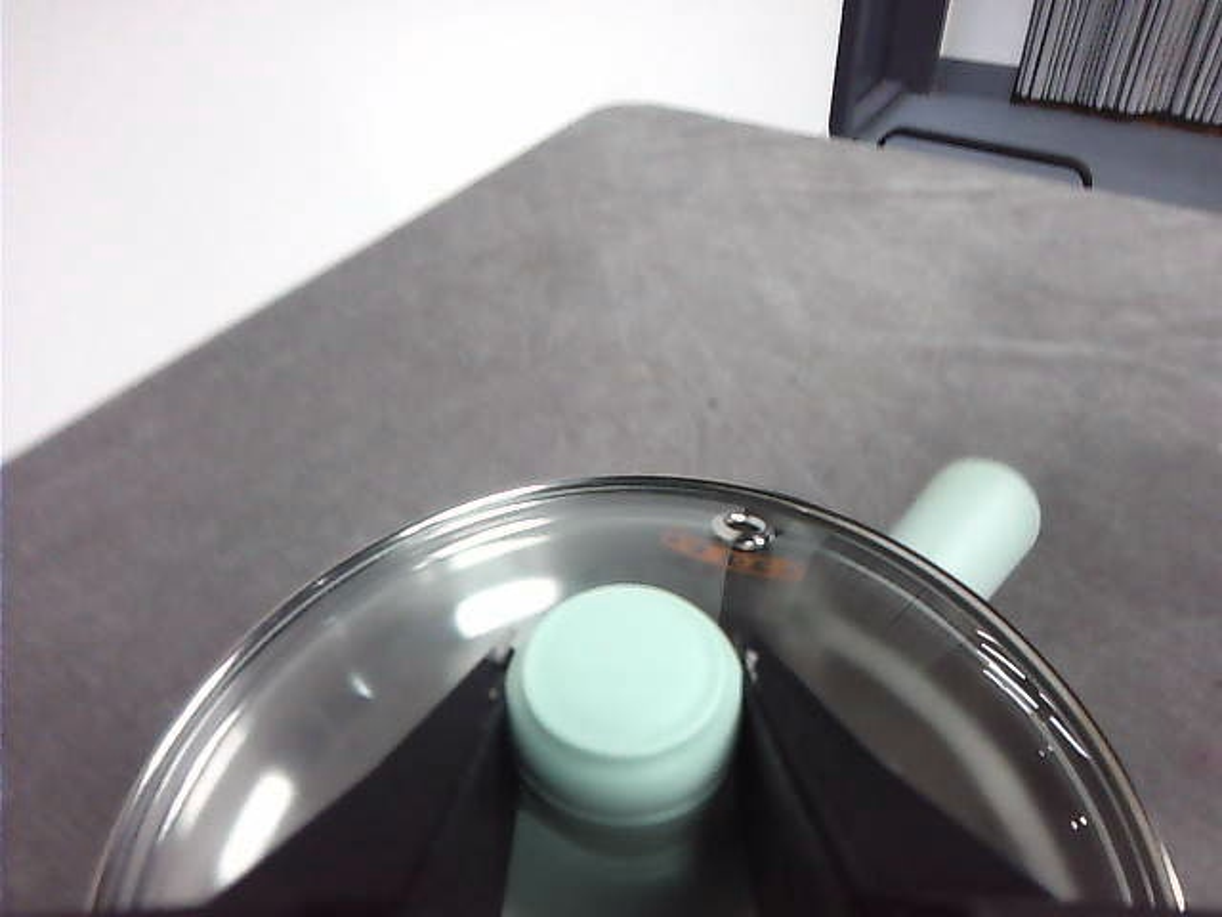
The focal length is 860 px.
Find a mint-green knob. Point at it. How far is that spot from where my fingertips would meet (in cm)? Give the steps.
Where the fingertips would meet: pixel (632, 667), depth ≈ 12.3 cm
Mint-green knob: pixel (625, 679), depth ≈ 10.9 cm
Ahead = object depth − fingertip depth = 10.9 − 12.3 = -1.4 cm
Right of the fingertips ≈ -0.1 cm
Down from the fingertips ≈ -0.2 cm
Straight-line distance = √(ahead² + right² + down²) = √((-1.4)² + (-0.1)² + (-0.2)²) = 1.4 cm
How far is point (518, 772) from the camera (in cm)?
10.3
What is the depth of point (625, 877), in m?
0.105
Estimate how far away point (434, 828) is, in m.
0.077
